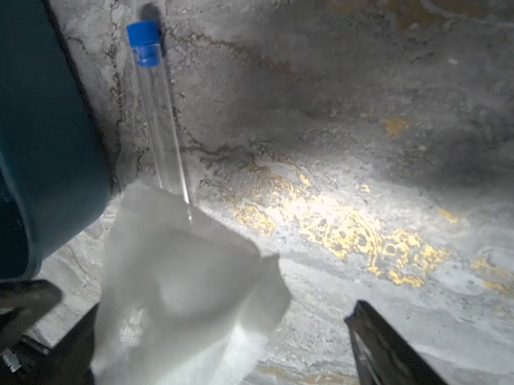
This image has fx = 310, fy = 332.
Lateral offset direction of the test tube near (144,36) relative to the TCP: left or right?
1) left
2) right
1)
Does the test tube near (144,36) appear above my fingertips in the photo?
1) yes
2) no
1)
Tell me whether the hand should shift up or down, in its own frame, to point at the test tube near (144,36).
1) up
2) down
1)
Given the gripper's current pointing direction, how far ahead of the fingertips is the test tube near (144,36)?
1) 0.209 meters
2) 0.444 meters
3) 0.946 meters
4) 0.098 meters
4)
